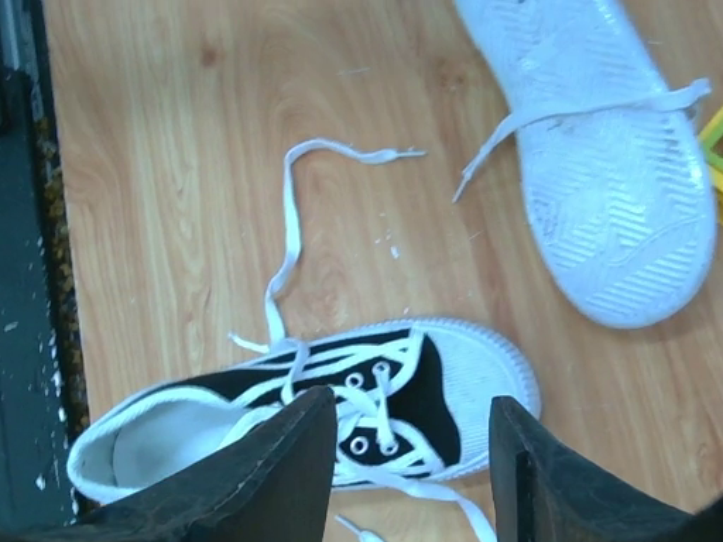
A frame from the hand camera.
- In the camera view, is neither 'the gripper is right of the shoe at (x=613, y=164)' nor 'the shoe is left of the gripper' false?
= no
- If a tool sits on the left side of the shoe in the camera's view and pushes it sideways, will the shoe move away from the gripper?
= yes
